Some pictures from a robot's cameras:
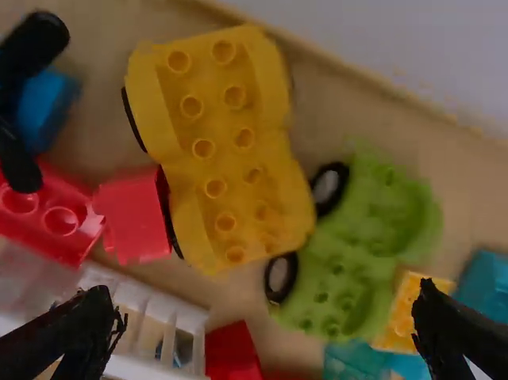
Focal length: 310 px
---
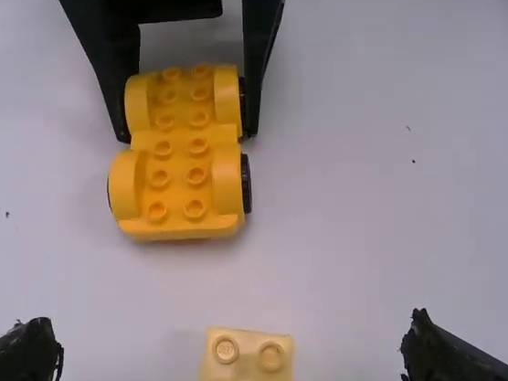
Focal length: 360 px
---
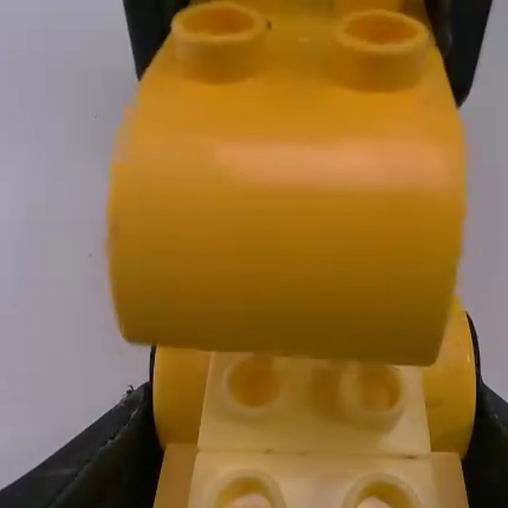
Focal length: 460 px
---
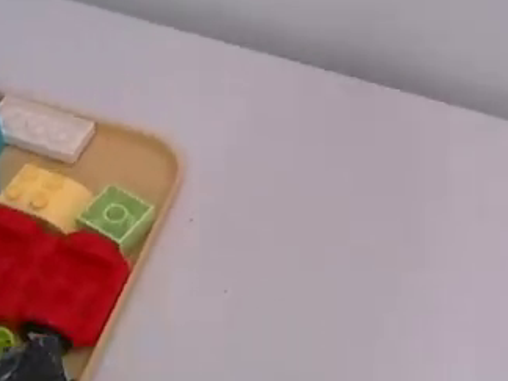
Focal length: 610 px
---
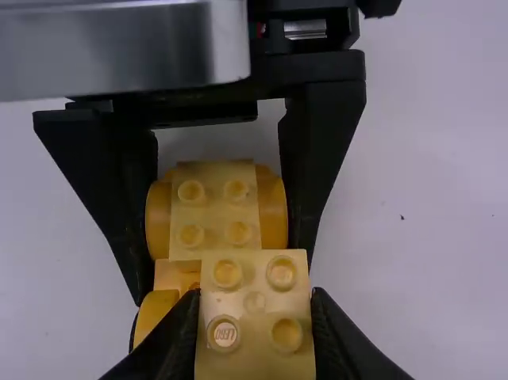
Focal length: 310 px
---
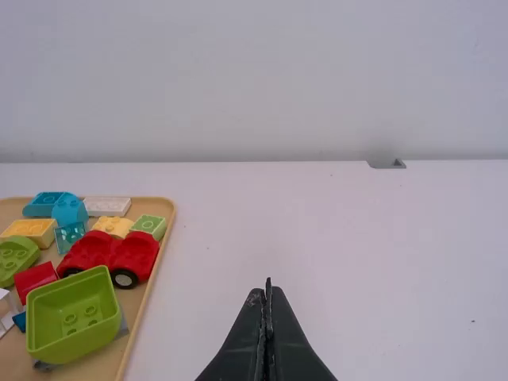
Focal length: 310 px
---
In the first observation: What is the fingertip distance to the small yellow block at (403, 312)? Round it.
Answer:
12 cm.
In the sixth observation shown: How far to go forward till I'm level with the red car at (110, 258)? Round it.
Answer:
19 cm.
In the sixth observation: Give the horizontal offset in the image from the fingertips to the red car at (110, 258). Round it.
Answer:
Left: 16 cm.
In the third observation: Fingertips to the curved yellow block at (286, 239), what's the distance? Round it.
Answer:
6 cm.
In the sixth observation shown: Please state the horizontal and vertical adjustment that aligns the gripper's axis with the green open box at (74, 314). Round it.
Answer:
Left: 16 cm and down: 14 cm.
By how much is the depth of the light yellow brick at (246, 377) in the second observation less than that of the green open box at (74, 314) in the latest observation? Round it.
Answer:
14 cm.
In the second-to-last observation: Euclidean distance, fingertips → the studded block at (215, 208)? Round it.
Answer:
4 cm.
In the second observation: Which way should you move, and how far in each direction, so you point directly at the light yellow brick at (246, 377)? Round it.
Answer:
Right: 1 cm and down: 3 cm.
